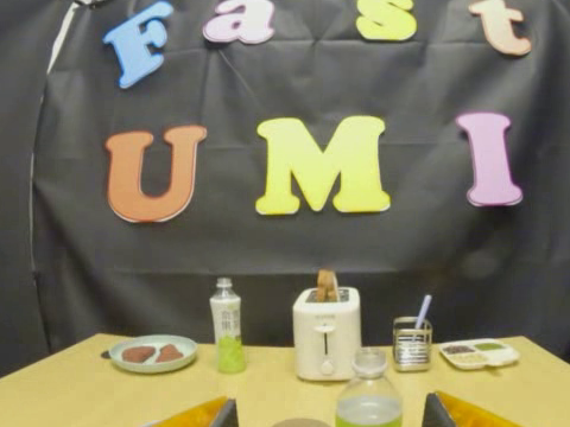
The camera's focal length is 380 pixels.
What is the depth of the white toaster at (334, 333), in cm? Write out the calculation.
Real size: about 12.1 cm
Endpoints: (293, 333), (360, 333)
Apparent size = 360 - 293 = 67 px
Depth = focal length * real size / apparent size = 380 * 12.1 / 67 = 68.6 cm
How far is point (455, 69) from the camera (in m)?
0.991
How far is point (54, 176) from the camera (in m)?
0.927
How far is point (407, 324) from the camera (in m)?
0.771
